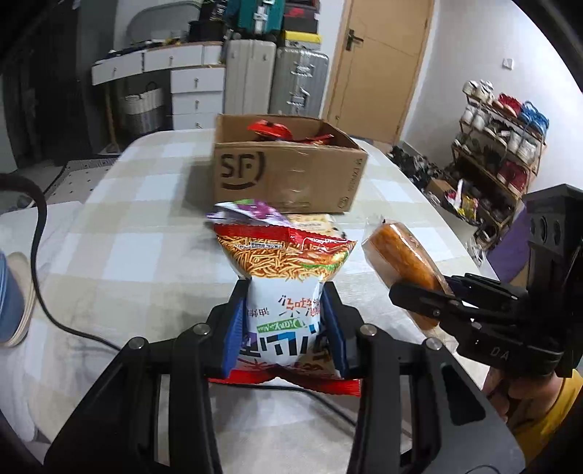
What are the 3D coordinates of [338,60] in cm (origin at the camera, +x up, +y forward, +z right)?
(196.6, 200.1, 60.6)

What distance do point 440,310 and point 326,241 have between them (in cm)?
10.1

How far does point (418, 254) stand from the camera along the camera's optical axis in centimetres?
14.5

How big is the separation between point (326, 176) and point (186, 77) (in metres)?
1.741

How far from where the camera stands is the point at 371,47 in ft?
6.210

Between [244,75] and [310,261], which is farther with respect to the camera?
[244,75]

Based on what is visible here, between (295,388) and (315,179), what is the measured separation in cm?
26.0

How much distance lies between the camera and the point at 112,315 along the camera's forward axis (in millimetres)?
170

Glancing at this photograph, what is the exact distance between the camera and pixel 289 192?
0.313 meters

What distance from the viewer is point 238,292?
0.316ft

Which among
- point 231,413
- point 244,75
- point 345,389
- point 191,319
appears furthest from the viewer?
point 244,75

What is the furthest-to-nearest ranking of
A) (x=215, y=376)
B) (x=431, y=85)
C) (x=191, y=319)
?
(x=431, y=85) > (x=191, y=319) > (x=215, y=376)

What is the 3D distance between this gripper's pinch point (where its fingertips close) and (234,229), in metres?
0.046

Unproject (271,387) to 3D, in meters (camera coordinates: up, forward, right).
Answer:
(-0.140, 0.162, -0.014)

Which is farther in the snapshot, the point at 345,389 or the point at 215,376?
the point at 345,389

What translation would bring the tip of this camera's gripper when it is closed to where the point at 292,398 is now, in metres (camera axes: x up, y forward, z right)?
(-0.111, 0.021, 0.005)

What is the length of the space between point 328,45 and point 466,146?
1809 millimetres

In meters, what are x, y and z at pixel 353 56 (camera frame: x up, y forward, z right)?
(2.054, 1.974, 0.801)

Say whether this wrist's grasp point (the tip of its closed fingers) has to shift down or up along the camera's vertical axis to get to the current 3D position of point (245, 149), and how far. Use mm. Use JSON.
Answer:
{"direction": "up", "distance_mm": 135}

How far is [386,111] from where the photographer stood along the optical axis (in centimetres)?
257.6

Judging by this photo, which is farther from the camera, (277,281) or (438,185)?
(438,185)

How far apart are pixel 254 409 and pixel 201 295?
0.125 meters

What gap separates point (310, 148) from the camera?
28.3 cm

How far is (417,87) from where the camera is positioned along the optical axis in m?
2.339

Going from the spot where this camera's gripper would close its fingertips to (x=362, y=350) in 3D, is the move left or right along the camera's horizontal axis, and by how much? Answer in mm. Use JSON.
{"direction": "right", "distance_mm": 26}

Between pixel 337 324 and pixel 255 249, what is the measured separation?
0.060 metres

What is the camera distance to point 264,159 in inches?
10.95
